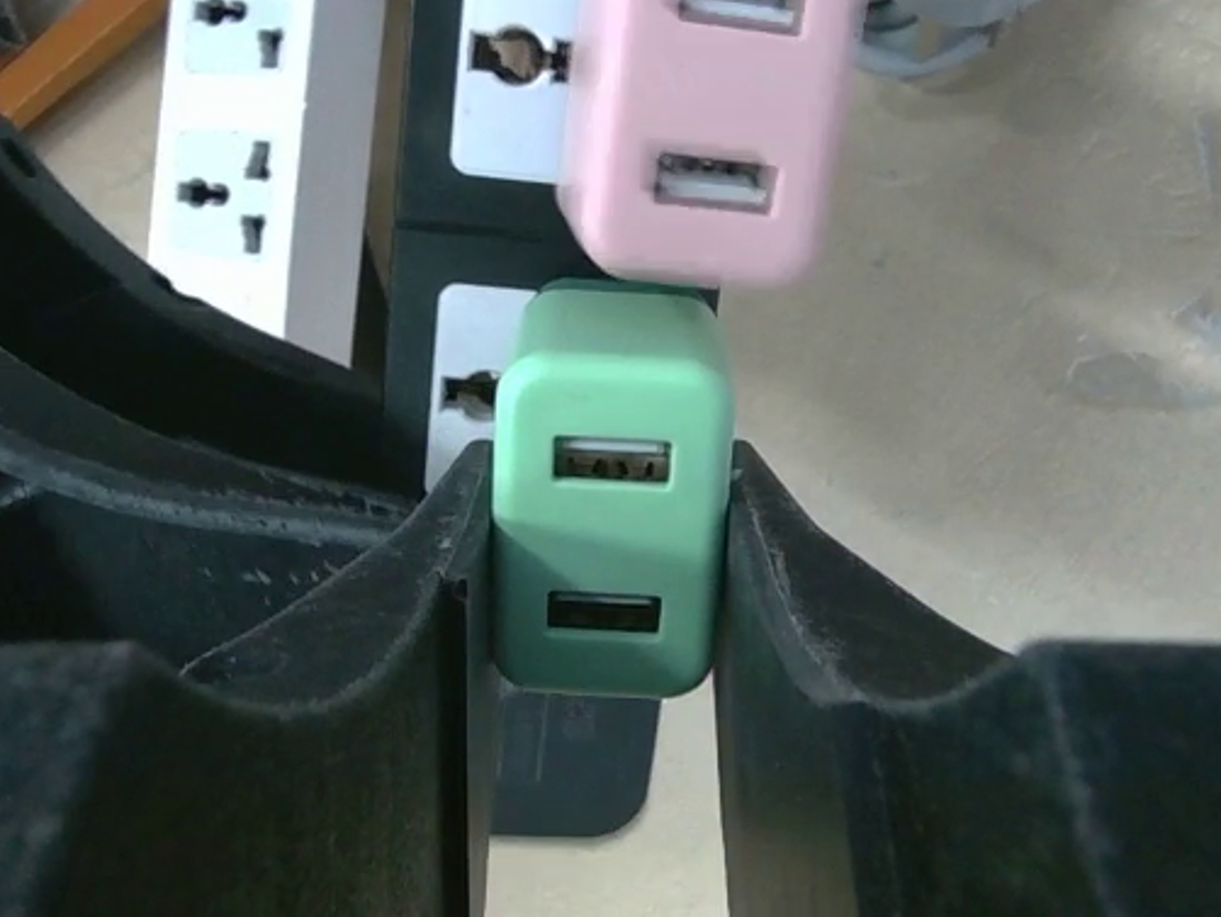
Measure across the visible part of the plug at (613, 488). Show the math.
Real span ~ 2.5 cm
Edges: (491, 480), (726, 496)
Span in the image = sqrt((726 - 491)**2 + (496 - 480)**2) = 236 px
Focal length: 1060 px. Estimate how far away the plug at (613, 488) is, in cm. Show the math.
Distance from the camera = focal length * real span / span in the image = 1060 * 2.5 / 236 = 11.2 cm
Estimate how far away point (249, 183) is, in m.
0.280
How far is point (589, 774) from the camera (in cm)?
17.6
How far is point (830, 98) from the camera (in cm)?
10.6
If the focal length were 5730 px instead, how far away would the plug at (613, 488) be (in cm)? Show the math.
Distance from the camera = focal length * real span / span in the image = 5730 * 2.5 / 236 = 60.7 cm
